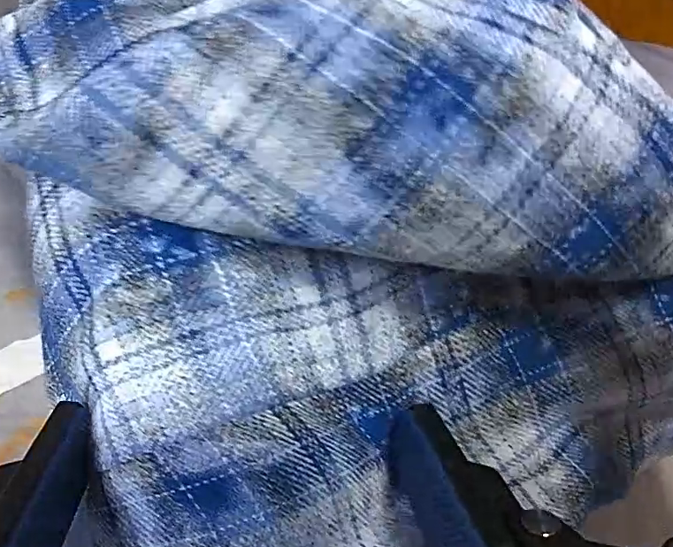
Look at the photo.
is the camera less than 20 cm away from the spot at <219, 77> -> Yes.
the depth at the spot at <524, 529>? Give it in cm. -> 7.0 cm.
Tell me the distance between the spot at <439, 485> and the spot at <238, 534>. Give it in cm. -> 3.5 cm.
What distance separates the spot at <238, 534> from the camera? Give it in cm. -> 8.5 cm.
